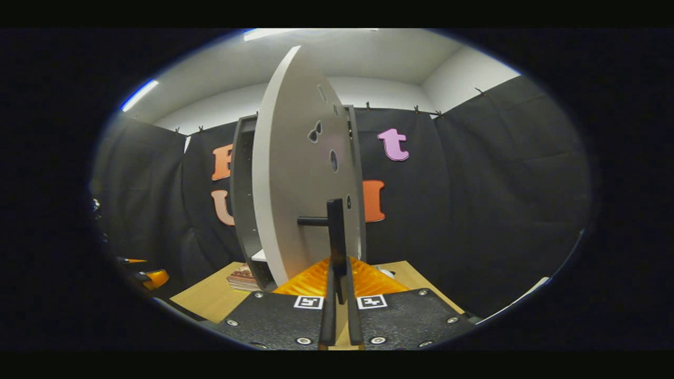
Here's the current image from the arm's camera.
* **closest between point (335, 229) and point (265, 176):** point (265, 176)
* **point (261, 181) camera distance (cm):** 9.2
